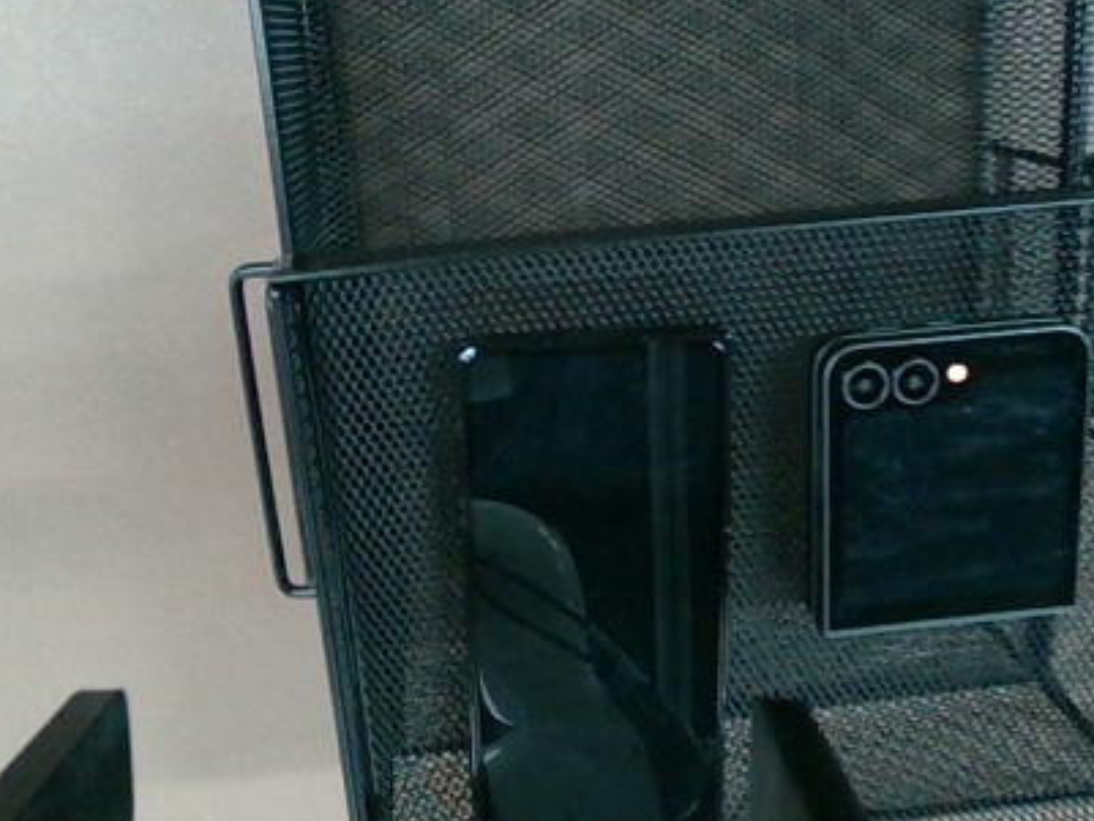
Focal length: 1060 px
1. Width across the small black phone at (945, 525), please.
2.8 inches
